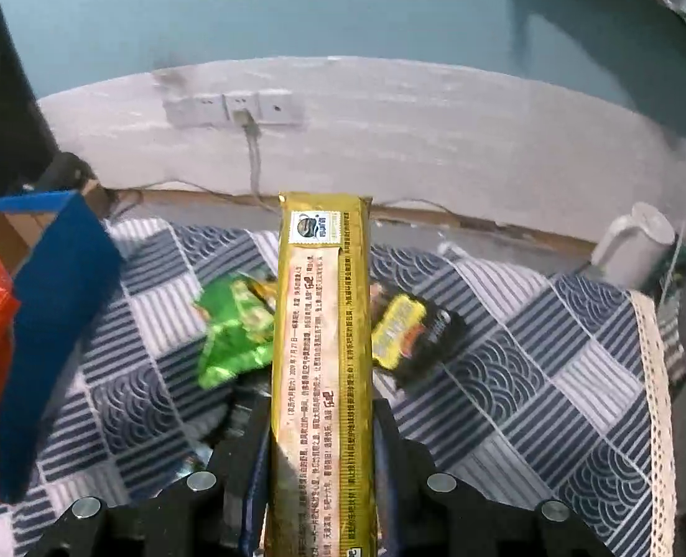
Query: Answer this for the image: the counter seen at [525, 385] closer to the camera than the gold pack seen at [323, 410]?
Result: No.
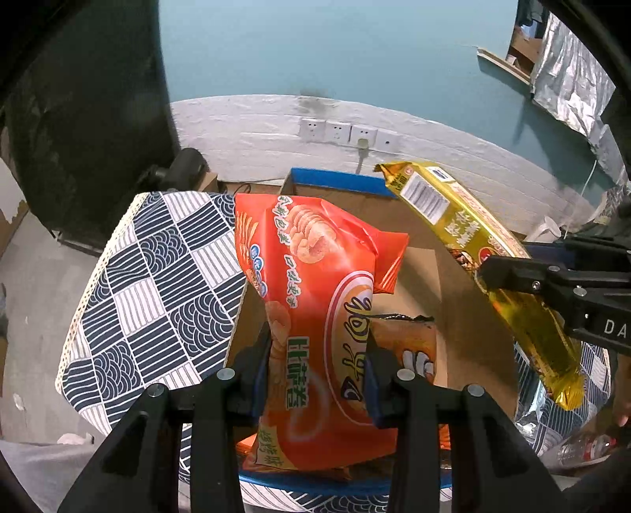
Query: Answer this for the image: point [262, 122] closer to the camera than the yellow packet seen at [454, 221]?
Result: No.
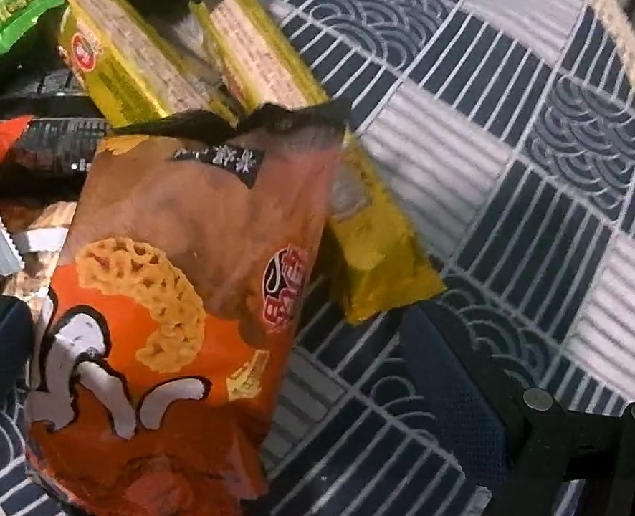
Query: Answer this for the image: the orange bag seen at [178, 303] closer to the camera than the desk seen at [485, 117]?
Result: Yes.
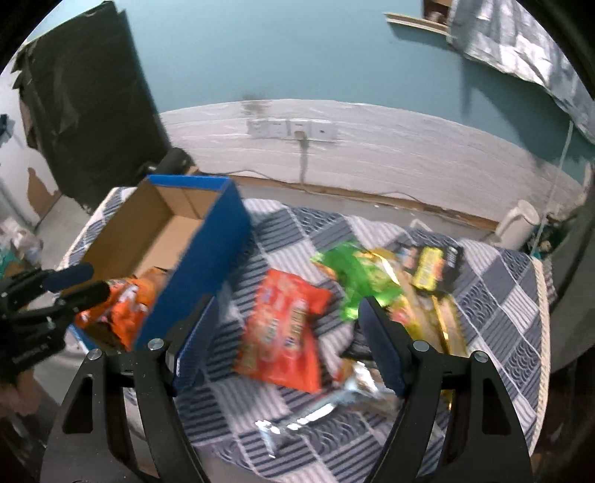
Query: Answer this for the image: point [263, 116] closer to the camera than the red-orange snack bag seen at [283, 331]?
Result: No.
